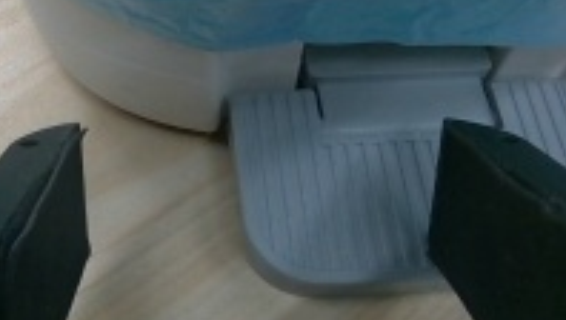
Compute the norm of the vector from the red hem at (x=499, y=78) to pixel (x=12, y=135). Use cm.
No red hem visible.

